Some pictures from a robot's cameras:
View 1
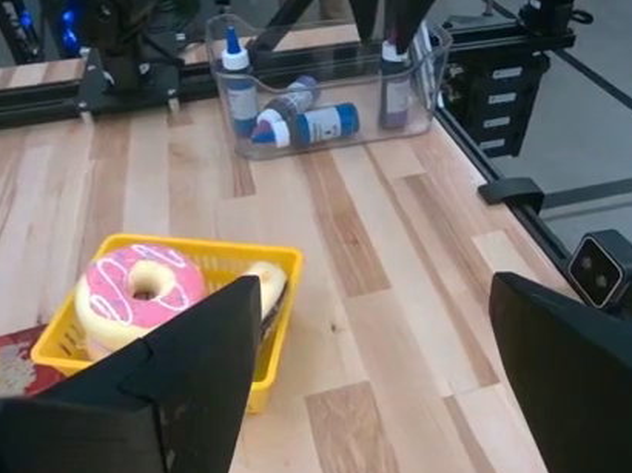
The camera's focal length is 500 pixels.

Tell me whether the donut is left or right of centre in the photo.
left
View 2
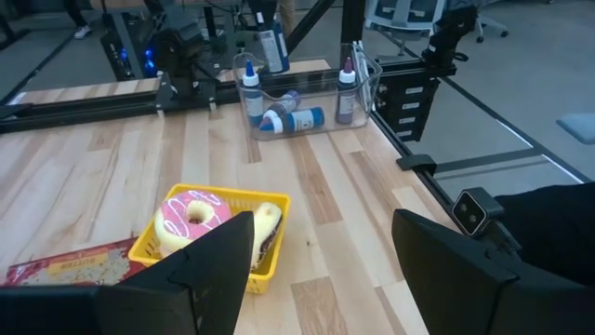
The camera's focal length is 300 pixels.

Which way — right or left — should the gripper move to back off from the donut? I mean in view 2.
right
